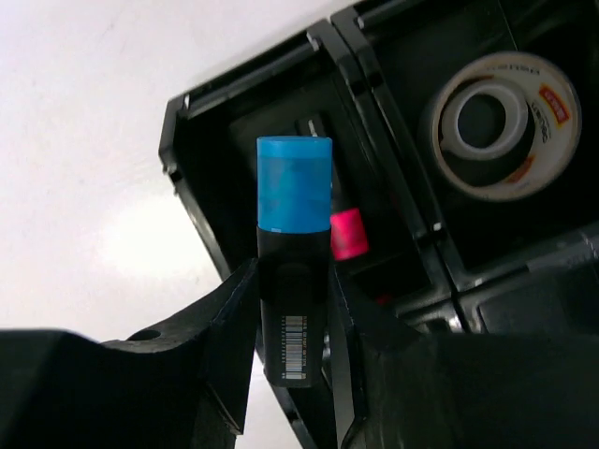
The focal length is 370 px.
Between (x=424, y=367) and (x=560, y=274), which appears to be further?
(x=560, y=274)

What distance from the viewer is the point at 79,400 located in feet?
0.127

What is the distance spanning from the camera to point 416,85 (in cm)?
25.9

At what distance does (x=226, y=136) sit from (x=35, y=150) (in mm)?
163

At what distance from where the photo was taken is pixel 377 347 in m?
0.064

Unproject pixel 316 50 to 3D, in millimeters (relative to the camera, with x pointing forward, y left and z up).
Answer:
(220, -5, 103)

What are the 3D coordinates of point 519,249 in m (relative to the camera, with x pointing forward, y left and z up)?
(0.198, -0.115, -0.015)

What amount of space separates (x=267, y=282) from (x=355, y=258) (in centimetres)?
15.1

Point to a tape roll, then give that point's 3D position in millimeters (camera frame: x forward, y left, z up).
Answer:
[501, 126], at (255, -135, 66)

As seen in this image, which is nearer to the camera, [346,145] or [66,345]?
[66,345]

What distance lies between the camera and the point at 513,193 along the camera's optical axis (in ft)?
0.725

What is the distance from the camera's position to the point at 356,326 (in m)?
0.082

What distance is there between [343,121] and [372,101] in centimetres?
7.7

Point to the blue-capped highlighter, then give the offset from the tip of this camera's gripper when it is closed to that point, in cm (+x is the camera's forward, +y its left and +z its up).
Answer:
(295, 263), offset (-1.8, -0.1, 0.4)

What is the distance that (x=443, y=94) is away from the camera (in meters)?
0.214

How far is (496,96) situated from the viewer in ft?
0.809

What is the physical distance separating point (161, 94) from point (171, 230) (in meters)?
0.106

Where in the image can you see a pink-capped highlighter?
[346,235]

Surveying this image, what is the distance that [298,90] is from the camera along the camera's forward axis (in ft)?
0.872

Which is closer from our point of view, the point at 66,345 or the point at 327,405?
the point at 66,345
